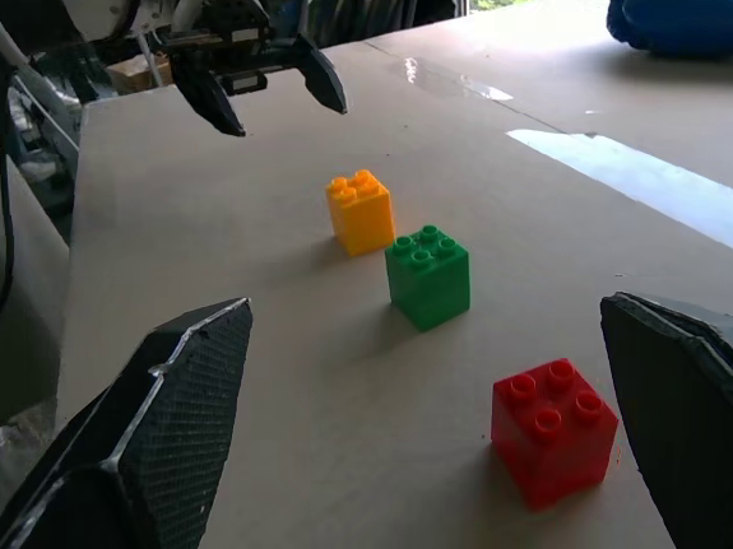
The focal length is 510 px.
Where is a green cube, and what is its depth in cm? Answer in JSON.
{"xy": [427, 263], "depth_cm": 23.3}
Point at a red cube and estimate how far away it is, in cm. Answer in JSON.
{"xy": [552, 424], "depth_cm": 16.0}
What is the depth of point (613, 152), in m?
0.39
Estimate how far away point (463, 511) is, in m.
0.18
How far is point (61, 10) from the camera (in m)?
0.34
